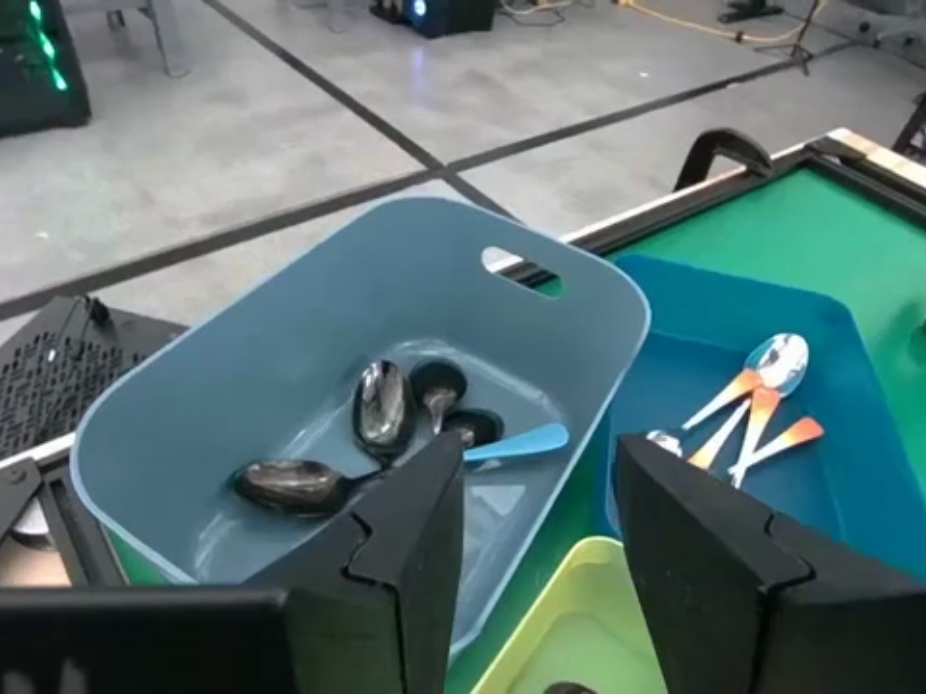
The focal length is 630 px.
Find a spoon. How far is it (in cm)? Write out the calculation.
Pixel: (384, 405)
Opposite edges: (384, 361), (384, 465)
Size in pixels = 465 − 361 = 104 px
Physical size ≈ 6.7 cm
Distance from the camera = focal length × physical size ÷ size in pixels = 630 × 6.7 ÷ 104 = 40.6 cm
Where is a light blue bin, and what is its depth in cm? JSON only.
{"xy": [388, 295], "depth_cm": 41.5}
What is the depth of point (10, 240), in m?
1.658
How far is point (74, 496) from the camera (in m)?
0.342
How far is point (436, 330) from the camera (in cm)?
44.5
